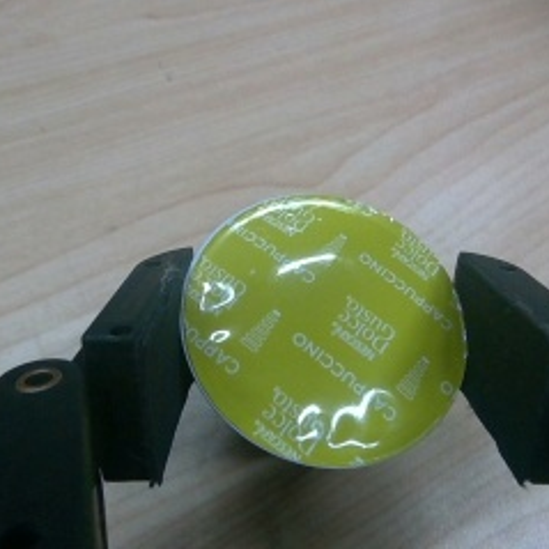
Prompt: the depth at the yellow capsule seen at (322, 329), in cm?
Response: Depth: 7.9cm.

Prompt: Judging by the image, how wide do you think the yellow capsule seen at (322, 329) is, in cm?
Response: I'd say 4.7cm.

